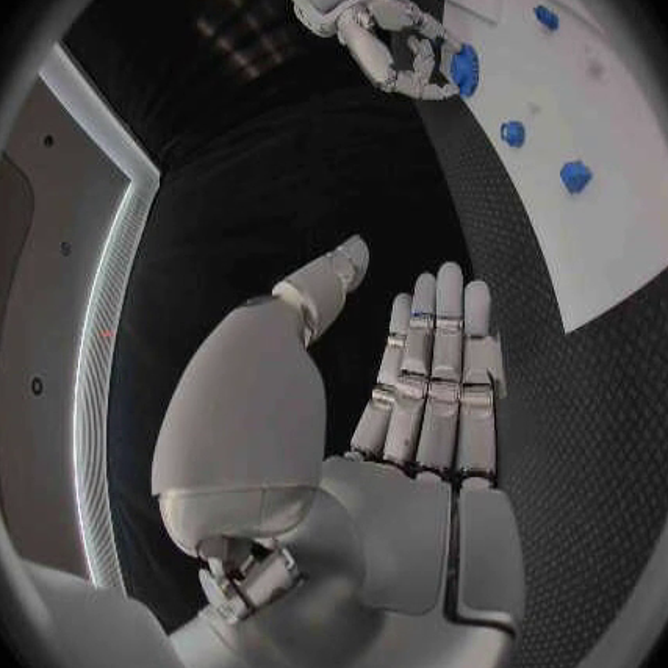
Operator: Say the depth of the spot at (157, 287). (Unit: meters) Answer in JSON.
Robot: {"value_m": 0.997}
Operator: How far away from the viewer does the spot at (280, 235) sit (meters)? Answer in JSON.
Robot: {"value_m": 0.788}
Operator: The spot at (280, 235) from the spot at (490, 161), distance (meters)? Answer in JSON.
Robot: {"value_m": 0.732}
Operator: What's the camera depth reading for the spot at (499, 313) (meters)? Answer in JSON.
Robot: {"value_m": 0.221}
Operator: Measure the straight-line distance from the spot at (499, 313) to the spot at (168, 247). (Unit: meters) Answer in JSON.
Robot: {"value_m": 1.545}
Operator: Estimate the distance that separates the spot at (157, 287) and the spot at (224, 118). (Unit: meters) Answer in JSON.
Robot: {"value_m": 1.064}
